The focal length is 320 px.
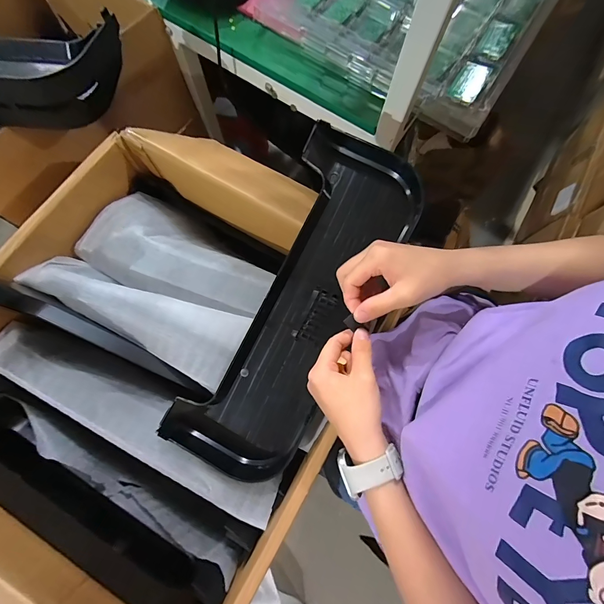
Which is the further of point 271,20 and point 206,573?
point 271,20

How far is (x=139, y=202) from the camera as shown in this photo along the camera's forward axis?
58.1 centimetres

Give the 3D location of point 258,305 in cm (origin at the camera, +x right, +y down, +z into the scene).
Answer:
(-6.7, 0.6, 50.0)

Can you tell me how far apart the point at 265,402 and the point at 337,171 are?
1.167 ft

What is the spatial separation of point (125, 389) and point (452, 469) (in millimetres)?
471

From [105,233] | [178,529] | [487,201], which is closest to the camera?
[178,529]

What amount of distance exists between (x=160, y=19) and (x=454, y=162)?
1165 mm

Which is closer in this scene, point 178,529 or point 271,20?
point 178,529

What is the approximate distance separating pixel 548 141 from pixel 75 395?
205.6cm

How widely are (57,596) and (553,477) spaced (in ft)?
1.73

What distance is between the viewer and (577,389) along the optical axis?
0.19 meters

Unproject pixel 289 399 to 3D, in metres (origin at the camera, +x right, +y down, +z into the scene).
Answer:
(-0.018, 0.142, 0.471)

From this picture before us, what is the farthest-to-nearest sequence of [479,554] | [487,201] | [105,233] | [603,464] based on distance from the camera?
1. [487,201]
2. [105,233]
3. [479,554]
4. [603,464]

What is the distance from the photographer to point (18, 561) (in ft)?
1.27

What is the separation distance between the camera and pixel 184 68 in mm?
758

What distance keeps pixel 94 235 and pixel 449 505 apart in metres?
0.61

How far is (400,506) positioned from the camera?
282mm

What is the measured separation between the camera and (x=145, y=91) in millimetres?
722

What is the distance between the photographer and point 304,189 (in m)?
0.68

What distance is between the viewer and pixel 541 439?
19.1 cm

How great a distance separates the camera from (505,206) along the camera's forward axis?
5.063ft

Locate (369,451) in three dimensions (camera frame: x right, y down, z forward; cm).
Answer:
(6.0, 13.3, 28.7)

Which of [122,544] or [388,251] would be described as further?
[122,544]
